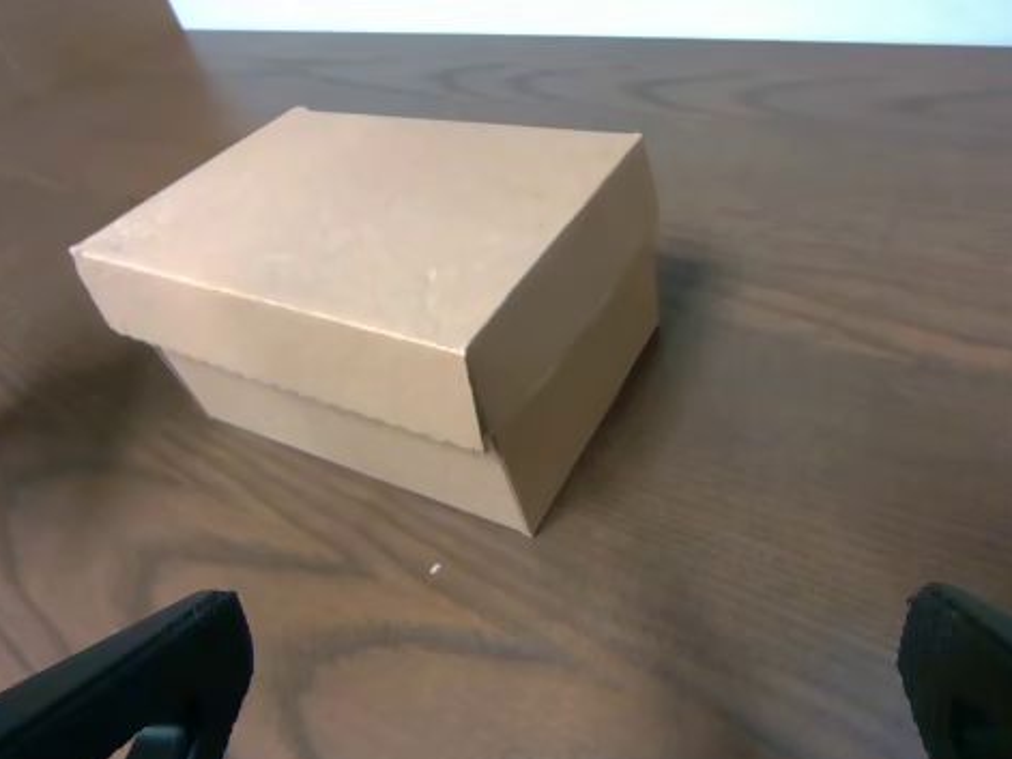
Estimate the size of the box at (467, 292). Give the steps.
Real size ~ 21.8 cm
Opposite edges: (175, 184), (637, 355)
Size in pixels = sqrt((637 - 175)**2 + (355 - 184)**2) = 493 px
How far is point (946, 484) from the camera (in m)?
0.257
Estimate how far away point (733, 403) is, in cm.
30.2
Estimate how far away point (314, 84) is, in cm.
67.3
